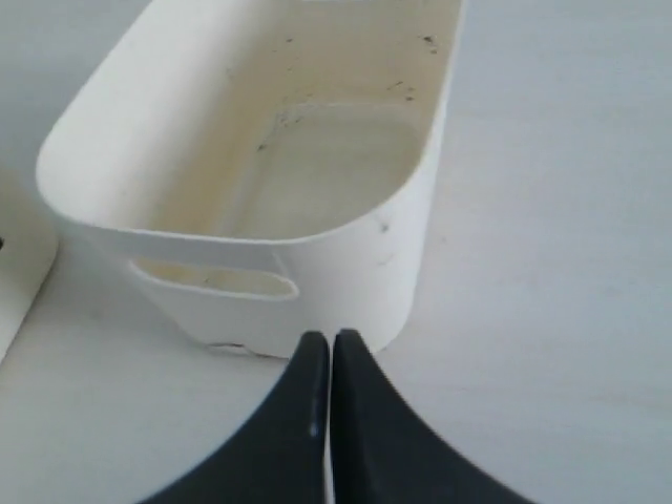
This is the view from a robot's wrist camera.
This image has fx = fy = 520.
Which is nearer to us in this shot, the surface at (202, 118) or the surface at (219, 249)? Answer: the surface at (219, 249)
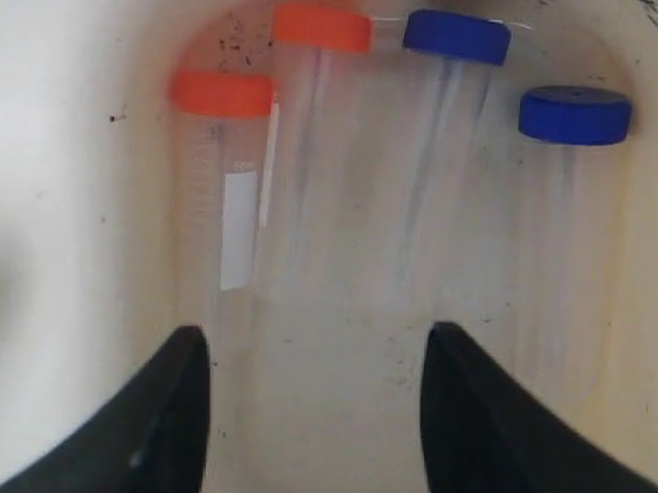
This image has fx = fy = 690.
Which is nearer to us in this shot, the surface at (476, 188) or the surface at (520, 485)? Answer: the surface at (520, 485)
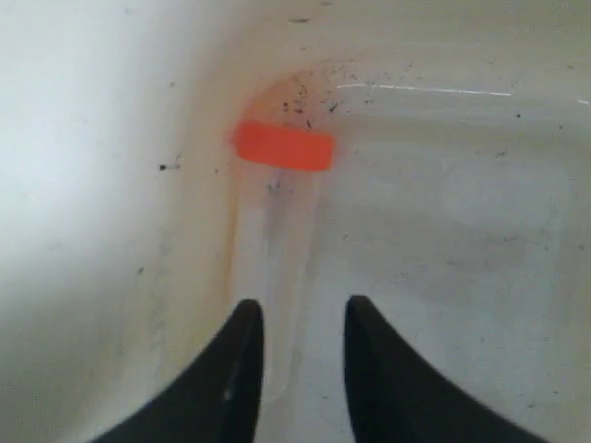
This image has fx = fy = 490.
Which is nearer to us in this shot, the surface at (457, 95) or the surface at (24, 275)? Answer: the surface at (24, 275)
